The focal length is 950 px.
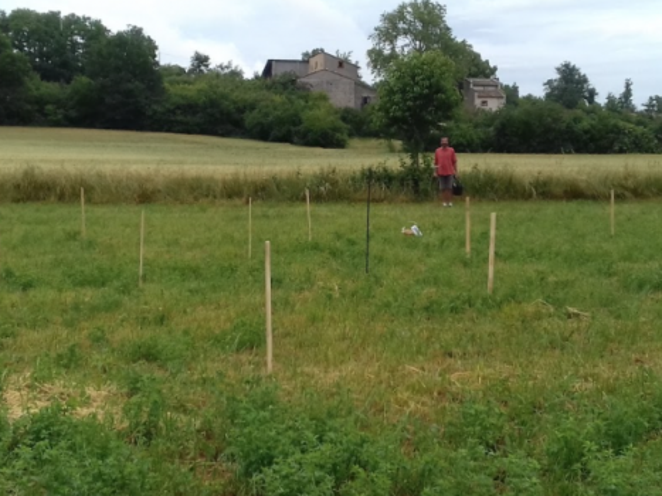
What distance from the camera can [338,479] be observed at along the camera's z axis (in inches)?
185

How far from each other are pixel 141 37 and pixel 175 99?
19.7 ft

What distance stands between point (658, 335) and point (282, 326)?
3.23m

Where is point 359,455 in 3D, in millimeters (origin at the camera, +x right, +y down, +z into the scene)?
(145, 1064, 4851)

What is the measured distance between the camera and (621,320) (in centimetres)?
865

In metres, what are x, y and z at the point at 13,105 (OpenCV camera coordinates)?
(-21.00, -9.42, 62.74)

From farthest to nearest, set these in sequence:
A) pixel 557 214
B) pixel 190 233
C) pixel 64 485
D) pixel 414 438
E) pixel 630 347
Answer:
pixel 557 214, pixel 190 233, pixel 630 347, pixel 414 438, pixel 64 485

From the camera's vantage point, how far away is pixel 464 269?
1168cm

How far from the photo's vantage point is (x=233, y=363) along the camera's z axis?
7.19m

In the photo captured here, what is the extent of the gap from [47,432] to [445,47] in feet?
220

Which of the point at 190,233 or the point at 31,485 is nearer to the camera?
the point at 31,485

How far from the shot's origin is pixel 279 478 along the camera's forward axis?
14.7 feet

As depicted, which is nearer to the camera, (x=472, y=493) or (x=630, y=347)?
(x=472, y=493)

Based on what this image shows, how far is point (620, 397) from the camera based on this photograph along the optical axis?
6075 millimetres

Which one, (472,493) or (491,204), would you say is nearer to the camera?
(472,493)

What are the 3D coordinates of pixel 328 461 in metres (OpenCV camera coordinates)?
(-0.01, 1.05, 4.68)

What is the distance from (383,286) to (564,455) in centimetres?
561

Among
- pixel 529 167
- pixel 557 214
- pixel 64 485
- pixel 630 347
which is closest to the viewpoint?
pixel 64 485

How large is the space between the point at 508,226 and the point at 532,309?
324 inches

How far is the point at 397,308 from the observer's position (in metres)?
9.19

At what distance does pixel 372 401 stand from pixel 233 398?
0.92 m

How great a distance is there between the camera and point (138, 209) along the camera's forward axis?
21.4m

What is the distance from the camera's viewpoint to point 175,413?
5.85m
